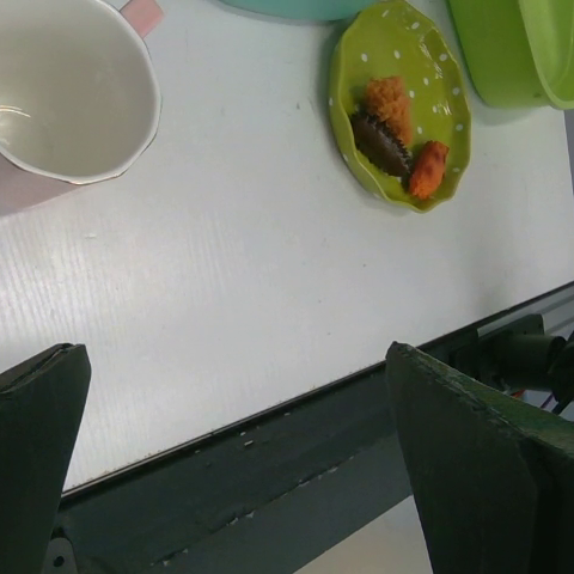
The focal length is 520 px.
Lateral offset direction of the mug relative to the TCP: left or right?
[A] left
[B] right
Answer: A
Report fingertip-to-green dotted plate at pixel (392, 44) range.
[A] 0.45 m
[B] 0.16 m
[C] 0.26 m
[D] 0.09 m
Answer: A
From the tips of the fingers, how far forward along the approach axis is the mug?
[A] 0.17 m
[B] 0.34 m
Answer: A
